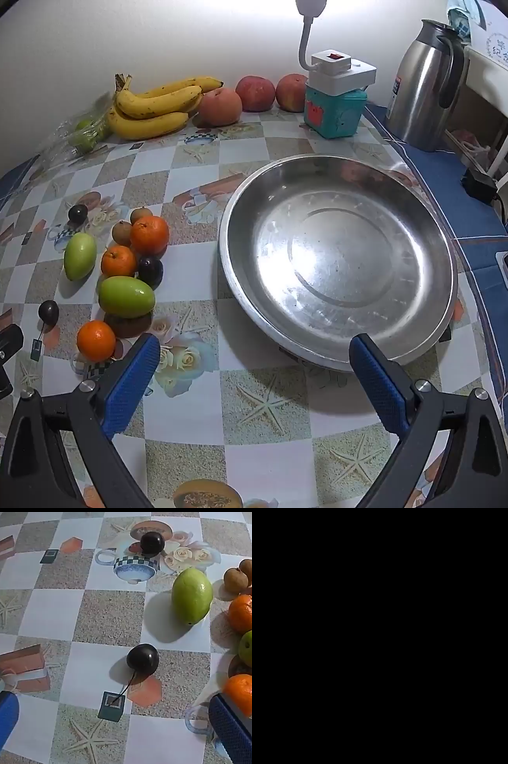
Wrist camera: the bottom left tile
Estimate how far from the lens the dark plum located at [143, 658] is.
1. 87 millimetres 2. 40 millimetres 3. 189 millimetres
Answer: 3.
Please tell me the depth of the spot at [192, 538] as seen from the camera.
1. 135 millimetres 2. 255 millimetres
Answer: 2.
What is the depth value of the spot at [213, 570]?
1. 614 millimetres 2. 993 millimetres 3. 235 millimetres 4. 380 millimetres
Answer: 3.
Which of the spot at [141, 732] and the spot at [41, 562] is the camera farther from?
1. the spot at [41, 562] 2. the spot at [141, 732]
Answer: 1.
Out of the spot at [6, 577] and the spot at [199, 739], which one is the farther away?
1. the spot at [6, 577] 2. the spot at [199, 739]
Answer: 1.
the camera and the spot at [16, 611] less than 100 millimetres apart?
1. No 2. Yes
Answer: 1.
